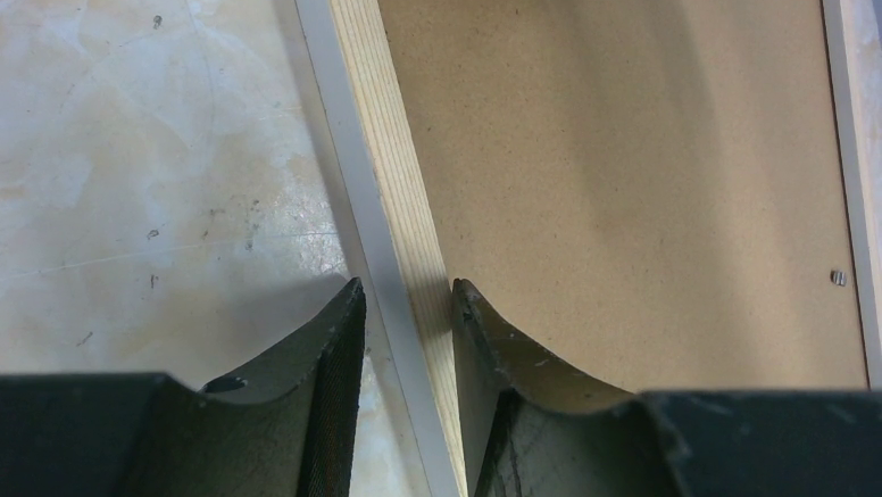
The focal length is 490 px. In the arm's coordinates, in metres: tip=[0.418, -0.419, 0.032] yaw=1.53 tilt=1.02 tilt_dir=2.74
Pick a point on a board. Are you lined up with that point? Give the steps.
Board: at (623, 160)
Spot straight below the gripper: (408, 292)
Error right in the image ≈ 0.109 m
Error up in the image ≈ 0.051 m
Image right, in the arm's axes = (cos(yaw), sin(yaw)) = (cos(1.53), sin(1.53)) = (0.041, 0.999)
Image up, in the arm's axes = (-sin(yaw), cos(yaw)) = (-0.999, 0.041)
Move = error right × image right + error up × image up = 0.109 × (0.041, 0.999) + 0.051 × (-0.999, 0.041) = (-0.046, 0.111) m
Goal = tip + move = (0.418, -0.419) + (-0.046, 0.111) = (0.372, -0.308) m
Length of the move = √((-0.046)² + 0.111²) = 0.120 m
Lined up (within 0.02 m)? 0.120 ≥ 0.02, so no
